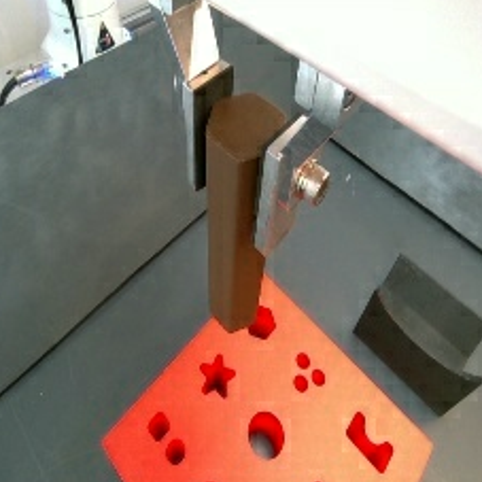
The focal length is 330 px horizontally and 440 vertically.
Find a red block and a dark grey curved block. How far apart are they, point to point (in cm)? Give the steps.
Red block: at (272, 429), depth: about 34.6 cm
Dark grey curved block: at (425, 328), depth: about 43.1 cm
Offset across the image: about 22.5 cm
Depth offset = 43.1 - 34.6 = 8.5 cm
Total distance = sqrt(offset across the image^2 + depth offset^2) = sqrt(22.5^2 + 8.5^2) = 24.1 cm
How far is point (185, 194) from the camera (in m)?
0.494
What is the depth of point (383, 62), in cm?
6.6
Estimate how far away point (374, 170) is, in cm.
57.4
